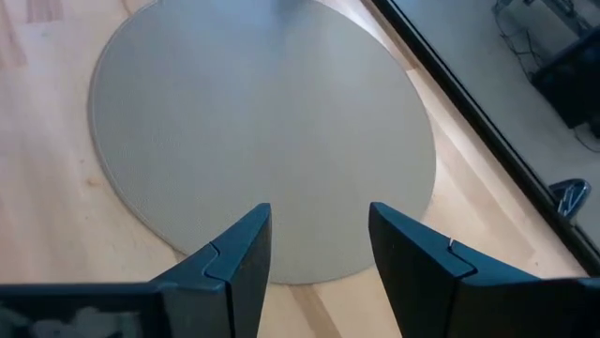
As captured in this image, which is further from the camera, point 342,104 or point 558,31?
point 558,31

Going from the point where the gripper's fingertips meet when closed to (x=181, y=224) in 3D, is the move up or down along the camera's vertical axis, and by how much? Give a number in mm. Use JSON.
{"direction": "down", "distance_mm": 29}

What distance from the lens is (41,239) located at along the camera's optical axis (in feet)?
0.70

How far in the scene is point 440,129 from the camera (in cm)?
39.7

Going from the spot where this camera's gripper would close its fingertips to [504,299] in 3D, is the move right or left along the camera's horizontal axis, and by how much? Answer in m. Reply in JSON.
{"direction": "right", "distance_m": 0.023}

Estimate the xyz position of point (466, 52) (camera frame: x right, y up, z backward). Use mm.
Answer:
(1165, 793, -2095)

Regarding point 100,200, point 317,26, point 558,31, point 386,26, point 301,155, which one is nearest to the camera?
point 100,200

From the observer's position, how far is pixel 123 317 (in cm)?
3.3

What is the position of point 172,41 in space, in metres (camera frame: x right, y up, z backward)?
(-0.134, 0.133, -0.323)

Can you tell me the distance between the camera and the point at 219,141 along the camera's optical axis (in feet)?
0.95

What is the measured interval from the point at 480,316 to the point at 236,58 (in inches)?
13.30

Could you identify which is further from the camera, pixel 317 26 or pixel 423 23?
pixel 423 23

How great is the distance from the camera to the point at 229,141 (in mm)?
293

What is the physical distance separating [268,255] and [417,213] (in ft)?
0.87

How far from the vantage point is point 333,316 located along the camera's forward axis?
0.829 ft

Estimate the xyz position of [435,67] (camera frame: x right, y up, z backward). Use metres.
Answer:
(0.197, 0.143, -0.436)

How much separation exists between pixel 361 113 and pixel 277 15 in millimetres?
170

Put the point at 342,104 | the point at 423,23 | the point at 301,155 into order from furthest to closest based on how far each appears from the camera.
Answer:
the point at 423,23 → the point at 342,104 → the point at 301,155

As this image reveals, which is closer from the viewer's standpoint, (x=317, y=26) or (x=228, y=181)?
(x=228, y=181)

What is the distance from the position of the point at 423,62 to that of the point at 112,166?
41.9 centimetres

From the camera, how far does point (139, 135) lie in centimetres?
26.8

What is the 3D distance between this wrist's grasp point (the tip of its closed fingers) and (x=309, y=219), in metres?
0.18

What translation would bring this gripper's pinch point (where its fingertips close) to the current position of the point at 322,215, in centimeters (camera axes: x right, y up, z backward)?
(1.3, -2.8, -18.0)

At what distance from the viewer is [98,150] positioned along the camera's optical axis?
9.89 inches

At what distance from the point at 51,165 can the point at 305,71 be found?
0.26 metres

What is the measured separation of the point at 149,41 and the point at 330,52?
21.3 centimetres

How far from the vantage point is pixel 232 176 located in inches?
10.95
